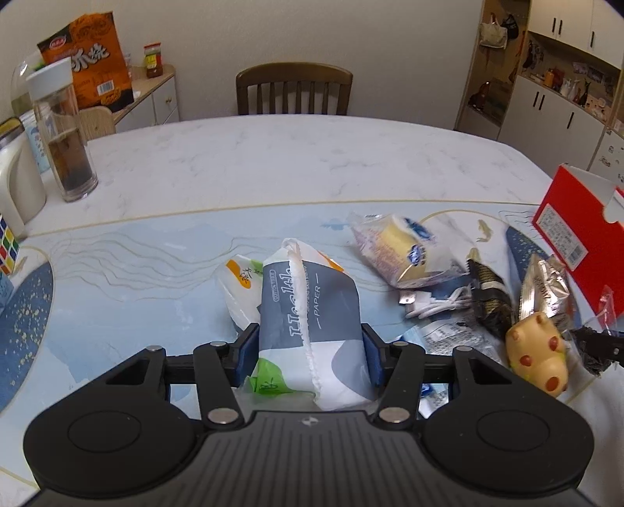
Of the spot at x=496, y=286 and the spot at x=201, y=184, the spot at x=201, y=184 is lower.
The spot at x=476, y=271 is 4.1 cm above the table.
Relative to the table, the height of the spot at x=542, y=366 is 3.6 cm.
